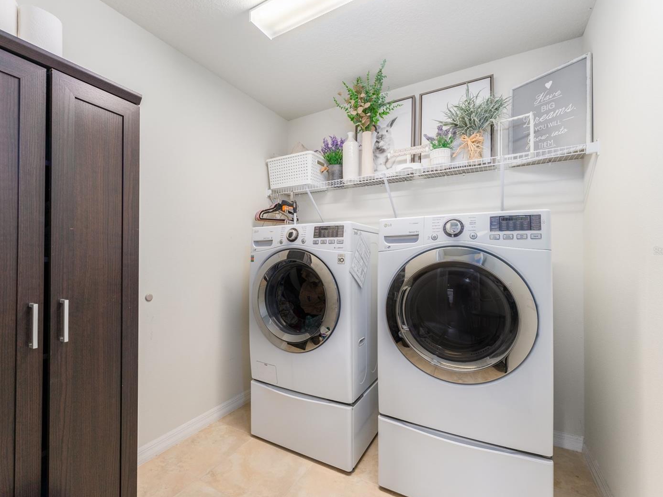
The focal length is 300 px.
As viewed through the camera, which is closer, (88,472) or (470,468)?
(88,472)

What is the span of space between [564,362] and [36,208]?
2621 mm

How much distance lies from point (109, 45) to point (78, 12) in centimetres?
16

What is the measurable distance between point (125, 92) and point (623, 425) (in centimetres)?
236

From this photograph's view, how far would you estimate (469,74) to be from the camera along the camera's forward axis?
218 cm

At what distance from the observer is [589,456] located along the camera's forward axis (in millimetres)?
1706

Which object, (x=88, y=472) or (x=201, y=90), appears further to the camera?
(x=201, y=90)

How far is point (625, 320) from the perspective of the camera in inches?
51.4

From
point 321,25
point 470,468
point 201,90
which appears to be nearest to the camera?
point 470,468

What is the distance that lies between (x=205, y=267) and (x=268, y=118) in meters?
1.46

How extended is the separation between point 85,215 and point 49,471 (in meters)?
0.82

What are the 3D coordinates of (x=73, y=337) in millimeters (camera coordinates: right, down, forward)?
(-859, 295, 948)

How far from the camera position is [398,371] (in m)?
1.49

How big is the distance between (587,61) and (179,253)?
258 cm

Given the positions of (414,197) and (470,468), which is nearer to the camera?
(470,468)

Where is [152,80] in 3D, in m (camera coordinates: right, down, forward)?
(-1.06, -0.99, 1.73)

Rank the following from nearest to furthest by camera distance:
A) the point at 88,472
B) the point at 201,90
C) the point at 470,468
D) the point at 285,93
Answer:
the point at 88,472 < the point at 470,468 < the point at 201,90 < the point at 285,93

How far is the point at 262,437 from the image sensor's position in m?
1.87

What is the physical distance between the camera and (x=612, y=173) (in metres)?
1.46

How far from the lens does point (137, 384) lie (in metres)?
1.13

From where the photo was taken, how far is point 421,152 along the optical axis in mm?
2186

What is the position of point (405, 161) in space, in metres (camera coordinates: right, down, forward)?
(0.55, -0.65, 2.33)

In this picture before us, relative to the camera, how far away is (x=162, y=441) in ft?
5.62
